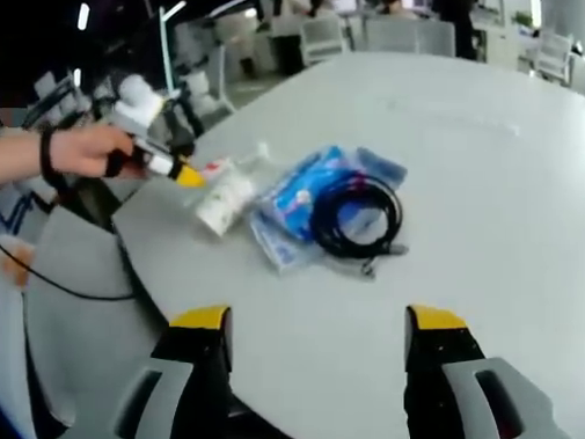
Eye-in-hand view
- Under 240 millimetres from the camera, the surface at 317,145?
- no
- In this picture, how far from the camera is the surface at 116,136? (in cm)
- Roughly 25.2 centimetres.
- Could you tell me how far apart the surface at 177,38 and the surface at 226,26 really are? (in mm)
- Roughly 904 millimetres in a straight line.
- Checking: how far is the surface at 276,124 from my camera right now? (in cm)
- Approximately 53.8 centimetres.
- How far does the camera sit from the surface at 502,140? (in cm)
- 31.0 centimetres or so.
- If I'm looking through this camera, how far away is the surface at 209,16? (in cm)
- Approximately 302.0 centimetres.
